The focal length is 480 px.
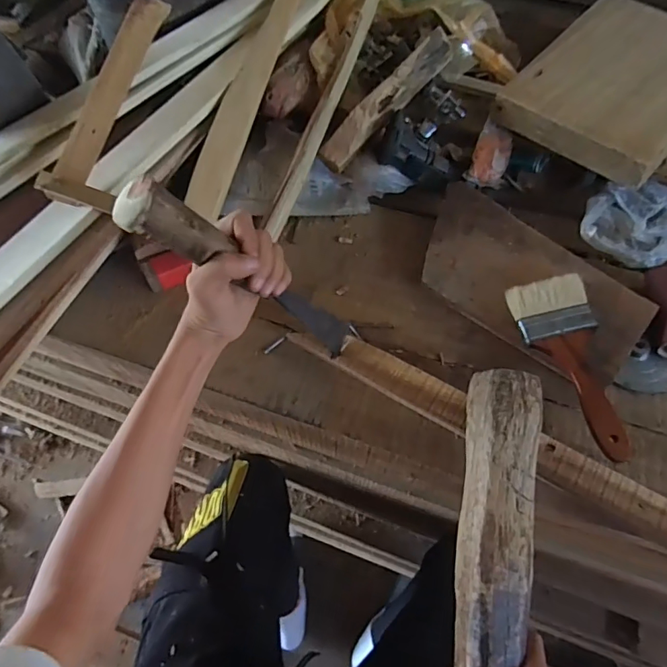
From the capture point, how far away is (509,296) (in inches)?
19.51

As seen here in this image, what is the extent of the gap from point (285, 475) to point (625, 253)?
51.9cm

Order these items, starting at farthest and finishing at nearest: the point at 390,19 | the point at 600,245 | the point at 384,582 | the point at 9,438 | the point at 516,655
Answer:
the point at 9,438
the point at 384,582
the point at 390,19
the point at 600,245
the point at 516,655

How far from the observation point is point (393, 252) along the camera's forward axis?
56.2cm

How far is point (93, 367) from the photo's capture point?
59.3 centimetres

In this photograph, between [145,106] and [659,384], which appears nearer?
[659,384]

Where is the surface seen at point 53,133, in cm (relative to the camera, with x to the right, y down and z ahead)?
(-32.7, -23.3, 55.6)

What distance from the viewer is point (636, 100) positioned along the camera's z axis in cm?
54.5

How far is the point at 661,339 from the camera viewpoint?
47.5 cm

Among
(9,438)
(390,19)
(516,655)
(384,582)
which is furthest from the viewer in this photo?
(9,438)

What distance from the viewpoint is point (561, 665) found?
818mm

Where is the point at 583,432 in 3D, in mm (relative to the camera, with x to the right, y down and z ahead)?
(238, 94, 453)

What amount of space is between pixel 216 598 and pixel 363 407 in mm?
239

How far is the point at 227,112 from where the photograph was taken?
1.780 feet

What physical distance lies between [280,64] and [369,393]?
41.7cm

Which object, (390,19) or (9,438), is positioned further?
(9,438)

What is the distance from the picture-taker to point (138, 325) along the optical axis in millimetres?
532

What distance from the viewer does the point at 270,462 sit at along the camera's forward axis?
655 mm

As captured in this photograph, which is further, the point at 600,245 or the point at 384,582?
the point at 384,582

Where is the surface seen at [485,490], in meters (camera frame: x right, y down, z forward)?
(0.122, 0.126, 0.382)

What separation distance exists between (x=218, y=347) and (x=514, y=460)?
25.4 cm

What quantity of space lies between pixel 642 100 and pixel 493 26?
209 mm

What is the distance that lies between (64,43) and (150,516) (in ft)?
2.369
